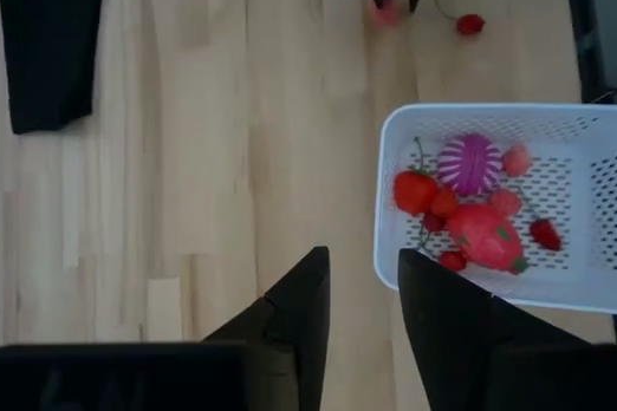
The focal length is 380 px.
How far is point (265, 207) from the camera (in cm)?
41.9
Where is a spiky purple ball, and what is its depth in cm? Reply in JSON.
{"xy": [468, 163], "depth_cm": 33.6}
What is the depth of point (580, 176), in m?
0.353
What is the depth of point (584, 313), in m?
0.347
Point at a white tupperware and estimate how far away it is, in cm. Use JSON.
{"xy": [515, 128], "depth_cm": 32.8}
